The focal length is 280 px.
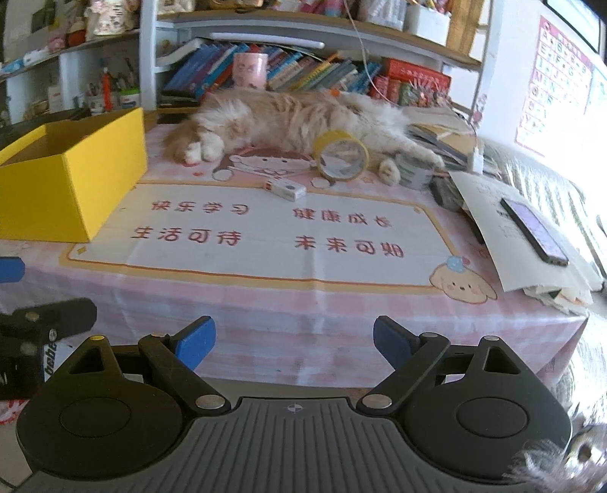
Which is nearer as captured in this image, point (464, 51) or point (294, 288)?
point (294, 288)

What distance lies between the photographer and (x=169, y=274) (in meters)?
0.26

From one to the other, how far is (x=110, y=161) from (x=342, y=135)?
35.2 cm

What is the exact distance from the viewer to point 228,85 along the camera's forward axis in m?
0.69

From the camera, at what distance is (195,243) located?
302mm

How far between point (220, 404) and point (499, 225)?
0.44 metres

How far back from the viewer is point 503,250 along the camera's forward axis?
30.8 centimetres

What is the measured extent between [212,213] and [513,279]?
39.4cm

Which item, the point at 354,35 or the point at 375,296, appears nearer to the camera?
the point at 375,296

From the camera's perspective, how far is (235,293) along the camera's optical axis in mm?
256

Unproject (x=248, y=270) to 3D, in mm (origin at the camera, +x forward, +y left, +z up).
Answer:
(280, 45, -18)

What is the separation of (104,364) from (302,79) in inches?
31.84

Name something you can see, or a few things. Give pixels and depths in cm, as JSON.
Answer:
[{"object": "whole table", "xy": [288, 311], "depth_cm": 24.9}, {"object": "yellow tape roll", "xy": [340, 156], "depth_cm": 46.4}, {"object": "small white packet", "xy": [285, 189], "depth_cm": 39.2}, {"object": "printed mat", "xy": [266, 235], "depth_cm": 32.6}]

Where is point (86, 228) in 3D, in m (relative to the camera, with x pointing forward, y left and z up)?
(0.266, 0.243, 0.028)

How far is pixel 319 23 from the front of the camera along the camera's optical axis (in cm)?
54.7

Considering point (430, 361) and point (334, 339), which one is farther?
point (334, 339)

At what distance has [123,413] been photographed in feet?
0.15

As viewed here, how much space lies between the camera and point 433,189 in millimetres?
493
